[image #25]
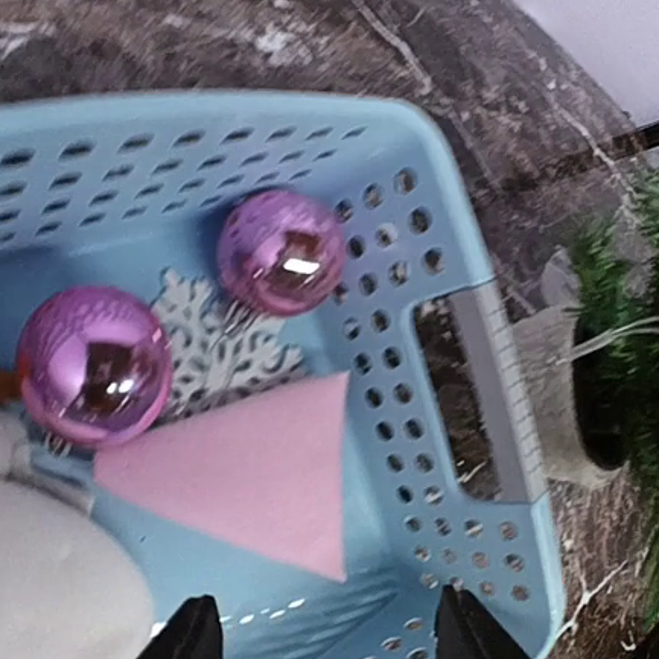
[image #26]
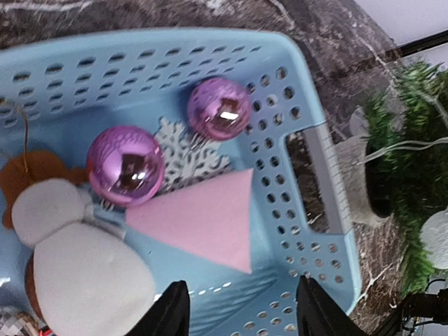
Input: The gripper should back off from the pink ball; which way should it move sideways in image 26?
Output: Right.
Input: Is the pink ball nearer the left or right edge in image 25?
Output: Left.
